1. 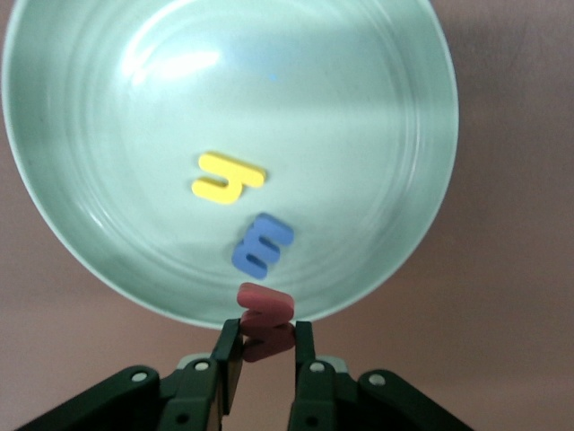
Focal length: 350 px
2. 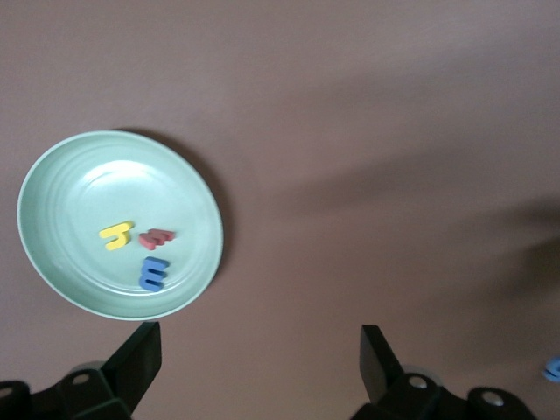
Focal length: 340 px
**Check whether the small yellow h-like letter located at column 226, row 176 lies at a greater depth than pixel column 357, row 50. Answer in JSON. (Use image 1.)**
{"value": true}

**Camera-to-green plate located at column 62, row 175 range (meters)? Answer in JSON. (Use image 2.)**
{"value_m": 0.329}

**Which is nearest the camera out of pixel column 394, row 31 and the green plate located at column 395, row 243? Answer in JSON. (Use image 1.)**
{"value": "pixel column 394, row 31"}

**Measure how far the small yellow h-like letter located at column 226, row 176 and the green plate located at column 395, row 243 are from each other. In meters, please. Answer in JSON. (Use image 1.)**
{"value_m": 0.094}

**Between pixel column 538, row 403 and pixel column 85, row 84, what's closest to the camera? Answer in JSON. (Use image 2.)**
{"value": "pixel column 85, row 84"}

